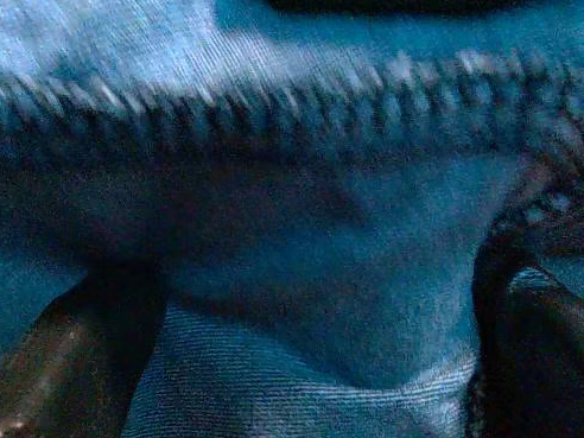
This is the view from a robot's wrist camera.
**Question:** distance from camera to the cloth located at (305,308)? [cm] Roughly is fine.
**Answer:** 8 cm.

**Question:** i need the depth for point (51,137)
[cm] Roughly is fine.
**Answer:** 6 cm.

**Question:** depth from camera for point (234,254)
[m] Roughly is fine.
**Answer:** 0.08 m.

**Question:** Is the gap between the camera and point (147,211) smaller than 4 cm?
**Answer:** No.

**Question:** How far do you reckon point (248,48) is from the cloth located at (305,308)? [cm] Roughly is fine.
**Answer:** 4 cm.

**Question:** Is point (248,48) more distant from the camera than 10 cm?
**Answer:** No.

